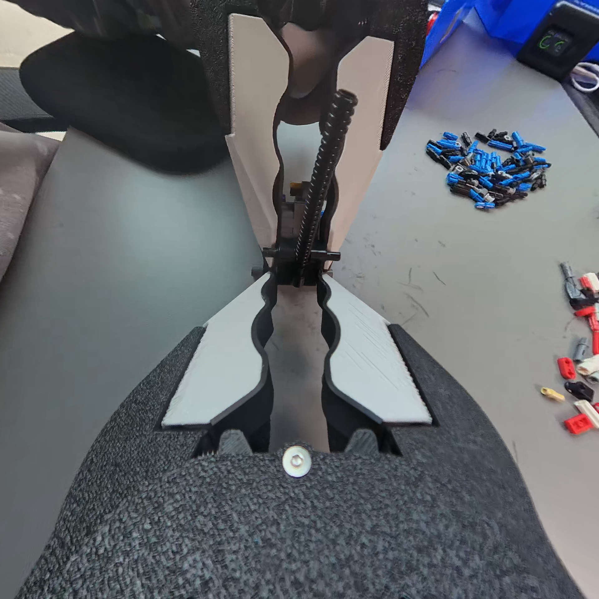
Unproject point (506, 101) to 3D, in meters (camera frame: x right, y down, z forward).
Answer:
(0.264, -0.254, 0.321)

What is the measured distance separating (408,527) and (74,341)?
0.605 feet

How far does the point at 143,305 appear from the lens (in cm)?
16.2

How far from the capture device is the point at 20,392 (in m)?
0.135

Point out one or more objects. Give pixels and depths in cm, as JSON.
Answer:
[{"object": "blue box", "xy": [508, 19], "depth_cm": 36.3}, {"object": "black ribbed hose", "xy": [324, 168], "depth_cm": 8.8}, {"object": "thin black cross axle", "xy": [330, 255], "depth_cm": 13.1}]

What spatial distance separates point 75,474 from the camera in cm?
12.5

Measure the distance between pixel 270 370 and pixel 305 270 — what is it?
67 mm

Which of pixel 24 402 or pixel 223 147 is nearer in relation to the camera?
pixel 24 402

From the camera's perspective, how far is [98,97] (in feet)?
0.648

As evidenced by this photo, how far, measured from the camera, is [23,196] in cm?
15.8

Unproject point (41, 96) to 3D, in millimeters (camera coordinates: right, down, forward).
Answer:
(-204, -161, 199)

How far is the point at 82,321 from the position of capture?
0.153 m

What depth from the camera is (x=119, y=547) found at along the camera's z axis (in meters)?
0.041

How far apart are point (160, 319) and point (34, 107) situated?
0.326 m

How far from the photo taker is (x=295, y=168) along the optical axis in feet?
0.742

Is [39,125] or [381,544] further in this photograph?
[39,125]

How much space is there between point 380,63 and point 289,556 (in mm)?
161

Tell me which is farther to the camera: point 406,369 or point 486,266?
point 486,266
